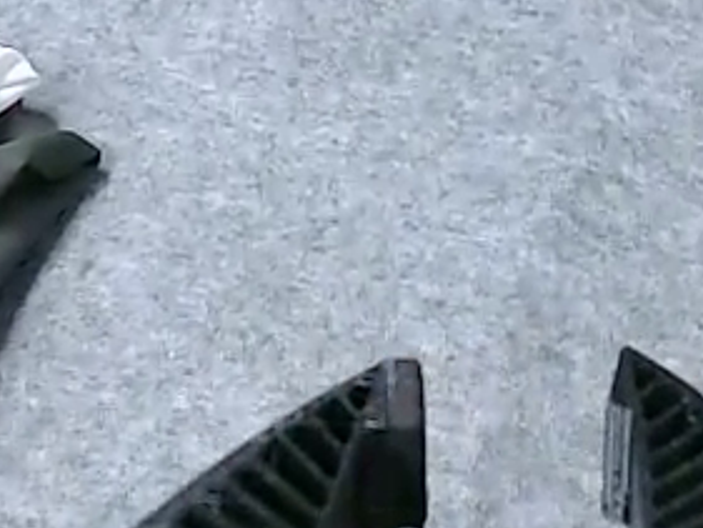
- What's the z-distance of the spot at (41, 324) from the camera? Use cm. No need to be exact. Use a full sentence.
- Seen from the camera, the spot at (41, 324) lies at a depth of 43 cm.
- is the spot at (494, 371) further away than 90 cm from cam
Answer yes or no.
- No
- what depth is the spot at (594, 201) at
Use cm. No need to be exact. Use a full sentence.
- The spot at (594, 201) appears at a camera distance of 41 cm.
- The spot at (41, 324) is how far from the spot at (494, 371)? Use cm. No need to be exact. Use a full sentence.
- Measured in 3D, the distance from the spot at (494, 371) to the spot at (41, 324) is 17 cm.
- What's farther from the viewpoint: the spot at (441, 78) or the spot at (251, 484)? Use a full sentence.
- When the spot at (441, 78) and the spot at (251, 484) are compared by camera distance, the farther is the spot at (441, 78).
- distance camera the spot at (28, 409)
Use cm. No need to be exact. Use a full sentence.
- By my estimate, the spot at (28, 409) is 41 cm from the camera.
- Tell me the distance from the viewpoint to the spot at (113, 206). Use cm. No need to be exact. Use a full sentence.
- Along the camera's viewing axis, the spot at (113, 206) is 45 cm out.
